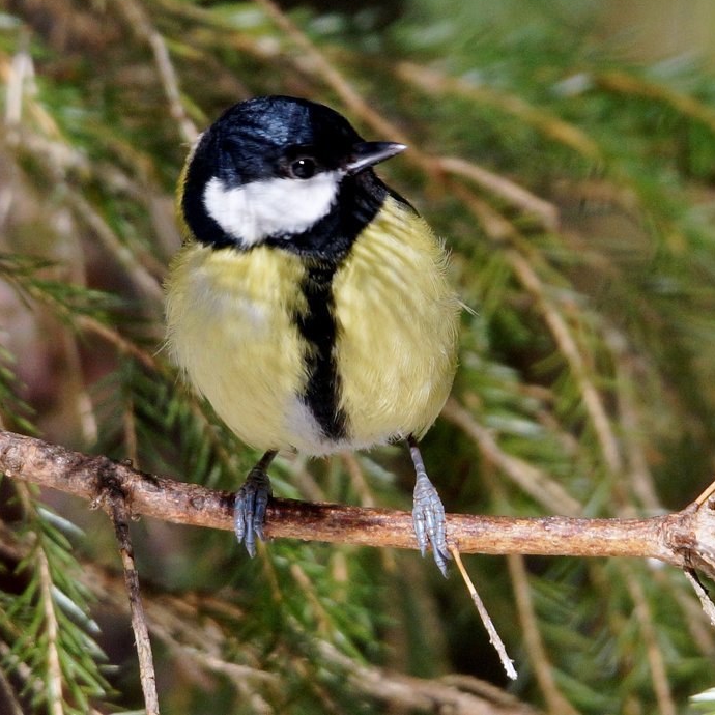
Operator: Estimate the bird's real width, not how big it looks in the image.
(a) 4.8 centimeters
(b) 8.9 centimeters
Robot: (a) 4.8 centimeters
